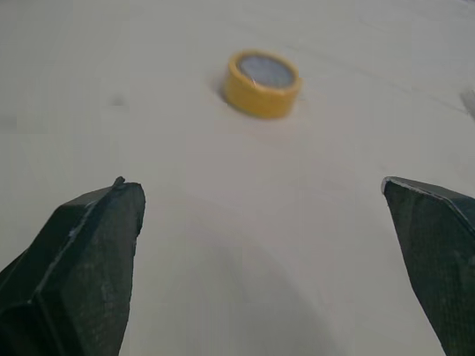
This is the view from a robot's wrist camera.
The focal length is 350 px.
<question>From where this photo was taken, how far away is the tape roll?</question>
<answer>20.6 cm</answer>
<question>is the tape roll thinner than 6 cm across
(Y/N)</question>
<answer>Y</answer>
